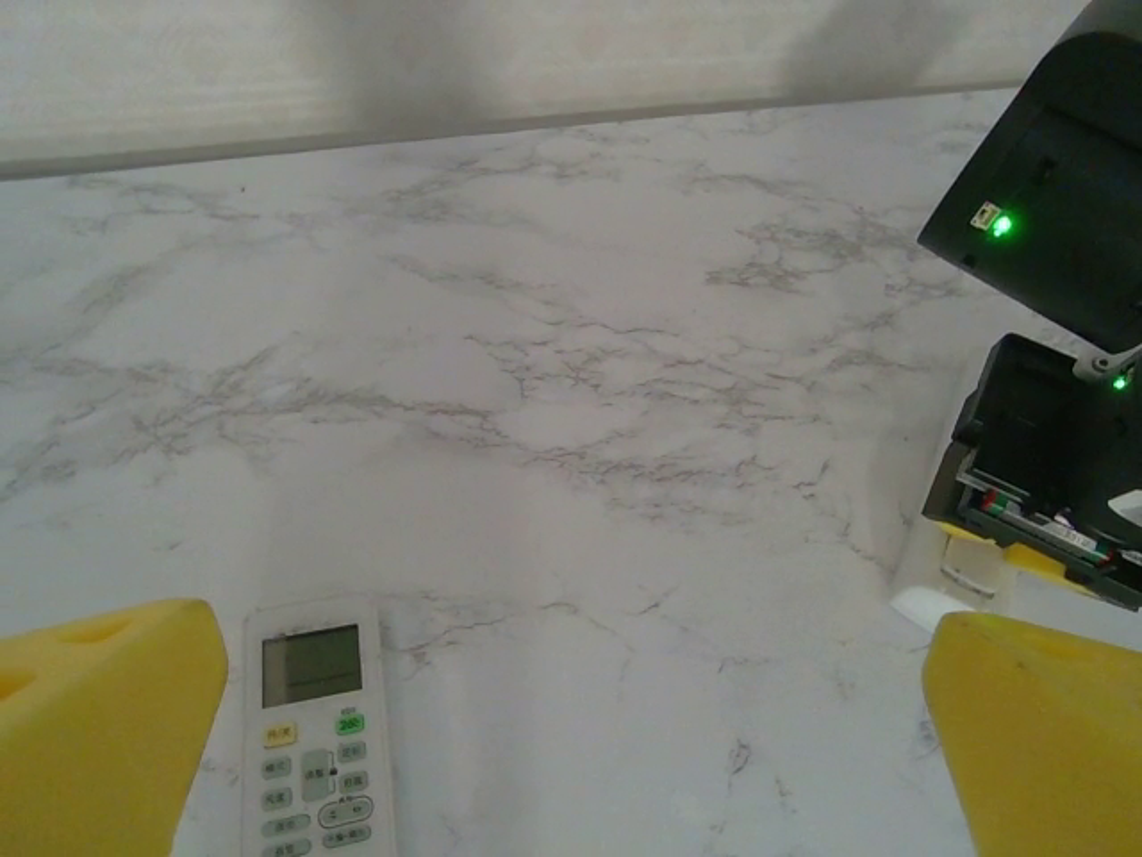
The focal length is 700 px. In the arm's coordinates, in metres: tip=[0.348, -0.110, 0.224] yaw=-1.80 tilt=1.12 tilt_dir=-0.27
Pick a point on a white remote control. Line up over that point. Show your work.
White remote control: at (314, 757)
Spot straight below the gripper: (526, 810)
Gap right in the picture ~ -0.080 m
Gap up in the picture ~ 0.013 m
Picture right, in the arm's axes = (cos(yaw), sin(yaw)) = (cos(-1.80), sin(-1.80)) = (-0.227, -0.974)
Picture up, in the arm's axes = (-sin(yaw), cos(yaw)) = (0.974, -0.227)
Move = gap right * picture right + gap up * picture up = -0.080 * (-0.227, -0.974) + 0.013 * (0.974, -0.227) = (0.031, 0.075) m
Target = tip + move = (0.348, -0.110) + (0.031, 0.075) = (0.379, -0.035) m
Distance to move = sqrt(0.031**2 + 0.075**2) = 0.081 m
Lined up before the move (within 0.02 m)? 0.081 >= 0.02, so no
